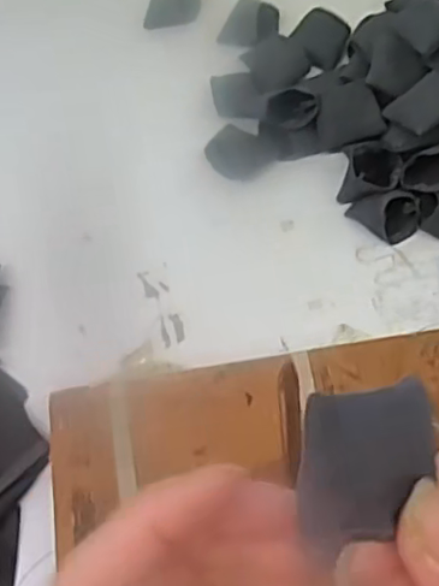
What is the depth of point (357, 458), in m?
0.152
